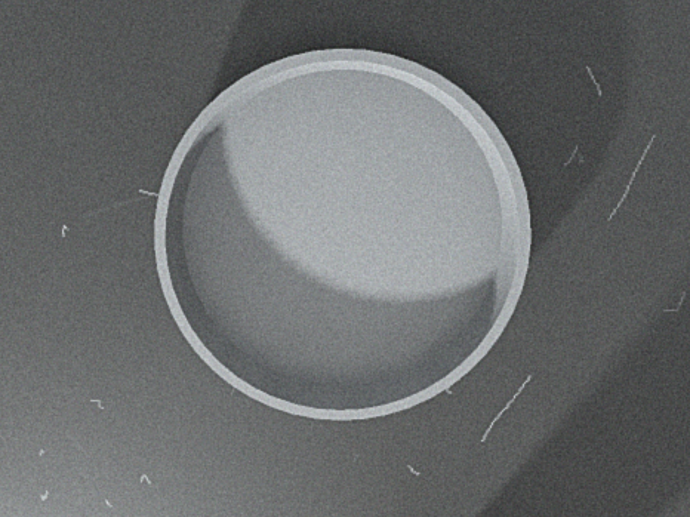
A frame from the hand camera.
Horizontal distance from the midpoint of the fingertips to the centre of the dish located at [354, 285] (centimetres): 3.3 centimetres
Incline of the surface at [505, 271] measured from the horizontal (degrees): 81°
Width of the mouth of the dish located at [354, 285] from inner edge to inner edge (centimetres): 13.2 centimetres
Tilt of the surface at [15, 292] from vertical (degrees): 90°
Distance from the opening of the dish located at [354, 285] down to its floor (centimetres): 2.1 centimetres
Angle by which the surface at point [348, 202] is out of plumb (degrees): 90°
